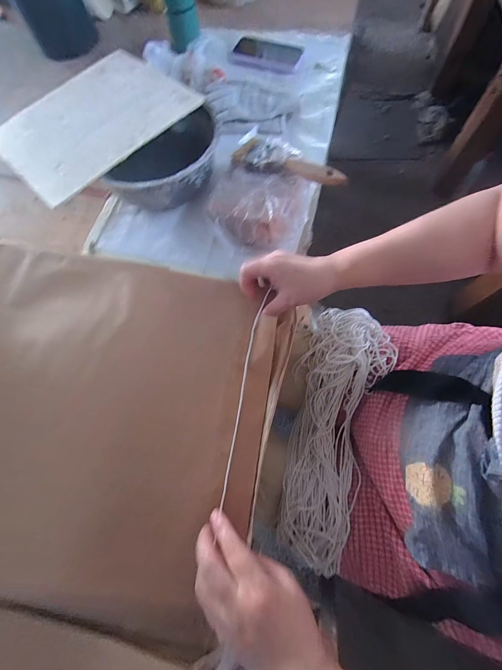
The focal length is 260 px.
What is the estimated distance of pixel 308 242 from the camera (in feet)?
1.33

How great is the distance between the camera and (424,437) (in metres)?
0.27

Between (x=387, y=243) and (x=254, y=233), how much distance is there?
0.575 ft

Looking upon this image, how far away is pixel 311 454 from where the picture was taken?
37.9cm

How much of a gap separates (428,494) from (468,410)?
94 mm

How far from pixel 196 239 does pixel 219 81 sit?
38.0cm

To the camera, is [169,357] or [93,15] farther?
[93,15]

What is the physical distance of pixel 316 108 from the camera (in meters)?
0.52

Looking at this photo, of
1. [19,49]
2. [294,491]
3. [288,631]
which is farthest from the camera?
[19,49]

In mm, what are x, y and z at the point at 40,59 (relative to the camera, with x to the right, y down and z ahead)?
(-492, -639, 627)

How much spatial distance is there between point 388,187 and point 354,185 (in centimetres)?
16.2

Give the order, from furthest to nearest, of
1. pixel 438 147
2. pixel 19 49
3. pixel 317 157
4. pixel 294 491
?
1. pixel 438 147
2. pixel 19 49
3. pixel 317 157
4. pixel 294 491

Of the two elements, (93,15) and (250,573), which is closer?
(250,573)

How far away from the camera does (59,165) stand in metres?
0.40

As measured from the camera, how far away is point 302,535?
0.34m

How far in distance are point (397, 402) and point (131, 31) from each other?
104.2 centimetres

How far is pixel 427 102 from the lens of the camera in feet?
4.55

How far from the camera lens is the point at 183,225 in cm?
43.0

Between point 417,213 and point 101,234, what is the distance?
1.44 meters

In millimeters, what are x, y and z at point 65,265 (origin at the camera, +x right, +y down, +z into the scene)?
(-253, -93, 358)

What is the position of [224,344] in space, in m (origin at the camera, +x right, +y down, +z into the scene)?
(-0.034, 0.012, 0.330)

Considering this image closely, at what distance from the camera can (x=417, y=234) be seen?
0.974 ft

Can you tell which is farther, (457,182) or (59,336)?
(457,182)
